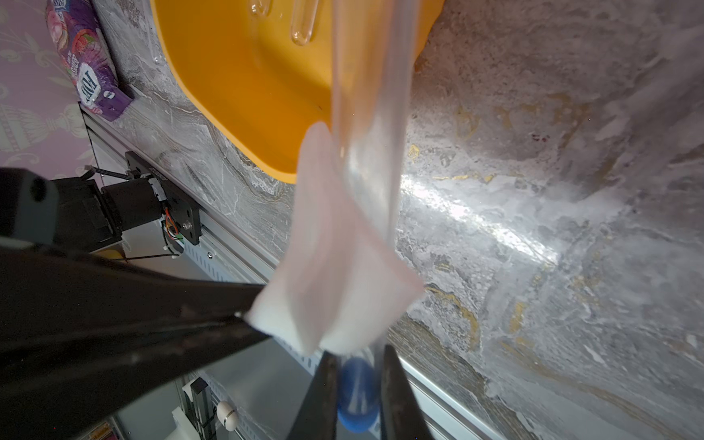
How much distance separates the camera from the spot at pixel (507, 232)? Tell me briefly.
Answer: Depth: 15.4 cm.
Which is nearer to us in this shot, the spot at pixel (326, 43) or the spot at pixel (578, 246)? Answer in a sentence.
Answer: The spot at pixel (578, 246) is nearer the lens.
the spot at pixel (125, 131) or the spot at pixel (486, 135) nearer to camera
Answer in a sentence.
Answer: The spot at pixel (486, 135) is in front.
